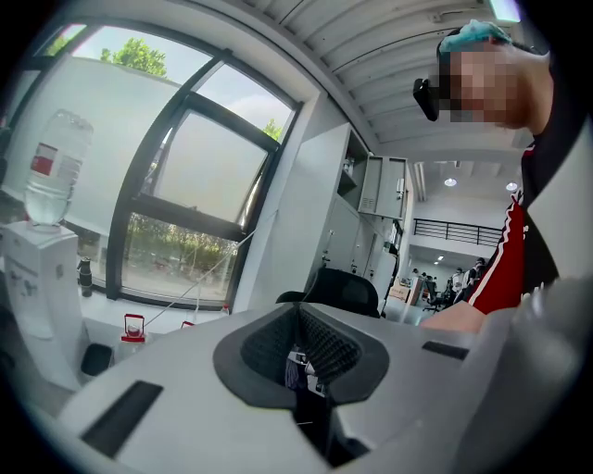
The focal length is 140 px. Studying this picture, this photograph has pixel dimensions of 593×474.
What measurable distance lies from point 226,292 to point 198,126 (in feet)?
4.697

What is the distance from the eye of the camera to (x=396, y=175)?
0.733m

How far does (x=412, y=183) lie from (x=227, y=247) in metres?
6.764

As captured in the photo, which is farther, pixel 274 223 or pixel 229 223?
pixel 229 223

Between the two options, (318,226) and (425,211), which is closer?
(318,226)

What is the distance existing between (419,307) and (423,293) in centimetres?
55.1

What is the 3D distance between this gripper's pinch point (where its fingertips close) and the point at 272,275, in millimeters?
701

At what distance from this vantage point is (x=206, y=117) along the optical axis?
78.9 centimetres

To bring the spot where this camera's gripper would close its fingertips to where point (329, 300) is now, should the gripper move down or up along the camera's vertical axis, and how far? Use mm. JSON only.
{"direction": "down", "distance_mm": 211}

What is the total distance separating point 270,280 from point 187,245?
2.324 feet

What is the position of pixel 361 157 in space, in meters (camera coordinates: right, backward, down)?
(0.458, -0.871, -0.553)

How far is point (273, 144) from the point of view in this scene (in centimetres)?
113.8

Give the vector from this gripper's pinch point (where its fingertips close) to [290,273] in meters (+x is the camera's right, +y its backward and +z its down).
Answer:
(-0.041, -0.561, 0.133)

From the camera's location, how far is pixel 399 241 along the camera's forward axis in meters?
4.950

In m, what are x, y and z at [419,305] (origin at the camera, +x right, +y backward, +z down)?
(3.991, -3.454, 2.309)

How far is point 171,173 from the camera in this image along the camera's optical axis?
31.00 inches

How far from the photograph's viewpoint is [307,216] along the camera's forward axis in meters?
0.695

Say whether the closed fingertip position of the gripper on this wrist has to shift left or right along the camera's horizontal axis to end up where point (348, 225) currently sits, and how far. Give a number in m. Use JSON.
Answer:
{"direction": "right", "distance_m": 0.274}

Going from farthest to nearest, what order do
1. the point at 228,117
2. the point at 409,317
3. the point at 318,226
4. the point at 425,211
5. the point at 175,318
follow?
the point at 425,211 > the point at 409,317 > the point at 228,117 > the point at 175,318 > the point at 318,226

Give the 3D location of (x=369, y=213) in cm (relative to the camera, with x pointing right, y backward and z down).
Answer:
(42.4, -76.9, -13.1)

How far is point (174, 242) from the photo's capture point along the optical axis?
0.841 m

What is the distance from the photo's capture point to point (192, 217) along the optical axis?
833 mm

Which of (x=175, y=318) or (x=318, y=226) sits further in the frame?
(x=175, y=318)

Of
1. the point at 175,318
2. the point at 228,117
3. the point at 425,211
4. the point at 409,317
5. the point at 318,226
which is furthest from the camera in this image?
the point at 425,211

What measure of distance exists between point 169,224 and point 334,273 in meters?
1.113

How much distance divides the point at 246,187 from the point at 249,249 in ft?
1.827

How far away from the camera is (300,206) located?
29.69 inches
